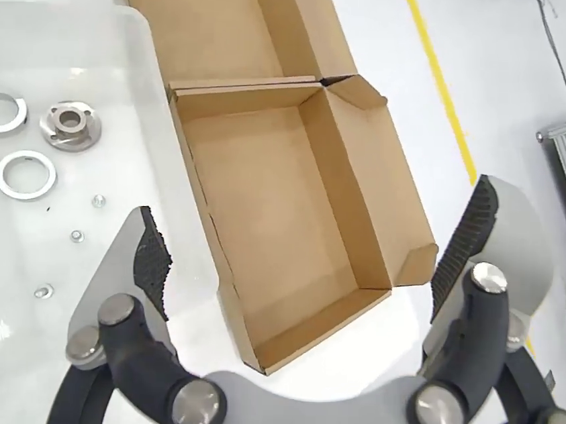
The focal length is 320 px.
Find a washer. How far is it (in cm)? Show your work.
Position in the image: (13, 157)
Edge pixels: (26, 150), (26, 200)
Size in pixels = 200 - 150 = 50 px
Physical size ≈ 4.9 cm
Distance from the camera = focal length × physical size / size in pixels = 320 × 4.9 / 50 = 31.4 cm
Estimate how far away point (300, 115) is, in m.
0.519
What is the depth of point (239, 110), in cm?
45.0
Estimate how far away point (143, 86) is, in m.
0.351
